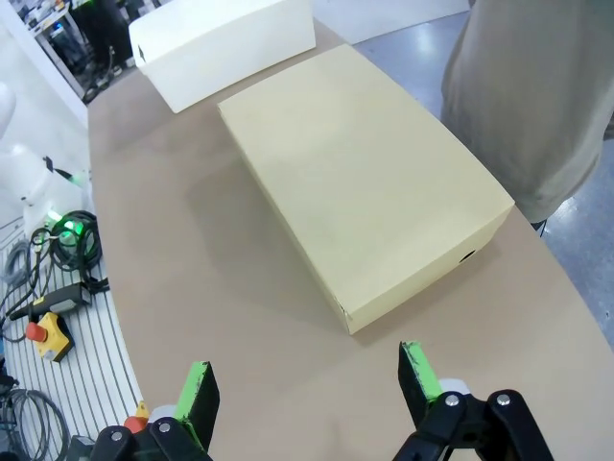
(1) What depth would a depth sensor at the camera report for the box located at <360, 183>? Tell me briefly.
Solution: I'd estimate 34.1 cm.
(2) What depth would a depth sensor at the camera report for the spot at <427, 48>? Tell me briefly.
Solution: I'd estimate 167.8 cm.
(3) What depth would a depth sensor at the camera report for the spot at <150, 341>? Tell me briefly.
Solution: I'd estimate 48.6 cm.
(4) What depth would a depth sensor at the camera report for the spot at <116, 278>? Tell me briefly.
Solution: I'd estimate 55.3 cm.
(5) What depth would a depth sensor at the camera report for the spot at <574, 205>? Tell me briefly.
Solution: I'd estimate 111.2 cm.
